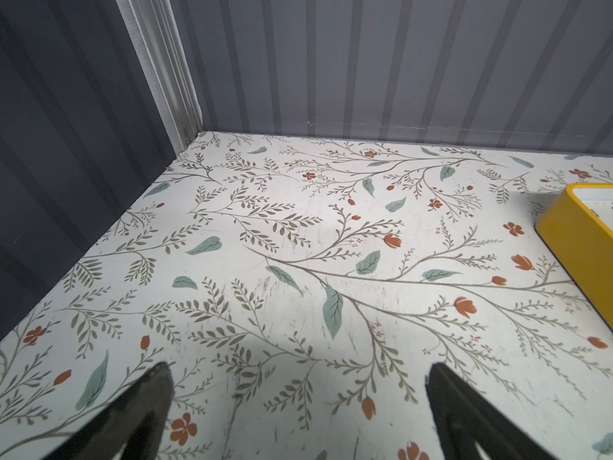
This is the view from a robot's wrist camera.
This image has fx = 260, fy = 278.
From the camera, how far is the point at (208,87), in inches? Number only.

15.5

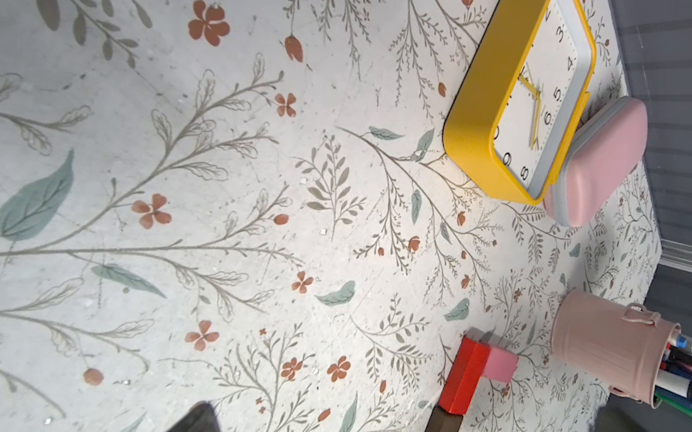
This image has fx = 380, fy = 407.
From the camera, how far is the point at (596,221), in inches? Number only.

17.8

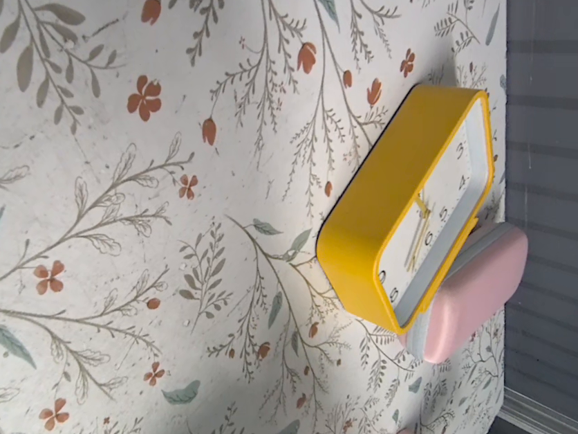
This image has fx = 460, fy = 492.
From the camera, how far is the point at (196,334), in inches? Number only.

9.7

